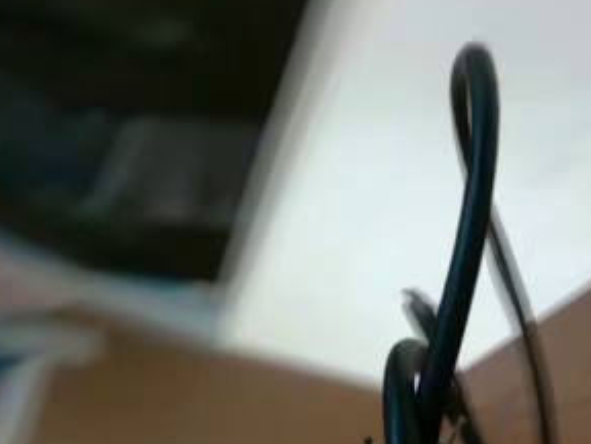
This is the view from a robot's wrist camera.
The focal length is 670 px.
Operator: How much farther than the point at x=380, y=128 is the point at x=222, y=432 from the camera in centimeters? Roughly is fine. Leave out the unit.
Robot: 46
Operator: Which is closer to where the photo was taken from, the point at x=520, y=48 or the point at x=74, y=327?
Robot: point at x=520, y=48
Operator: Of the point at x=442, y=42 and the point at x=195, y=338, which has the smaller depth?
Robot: point at x=442, y=42
